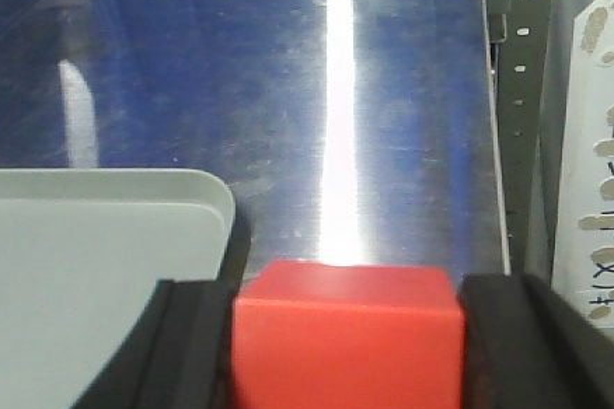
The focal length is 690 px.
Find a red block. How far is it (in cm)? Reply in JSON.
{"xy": [348, 352], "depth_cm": 9.6}
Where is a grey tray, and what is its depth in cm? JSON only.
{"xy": [30, 271], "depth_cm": 34.3}
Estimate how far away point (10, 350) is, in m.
0.314
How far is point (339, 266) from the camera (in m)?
0.115
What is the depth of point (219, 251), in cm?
33.2
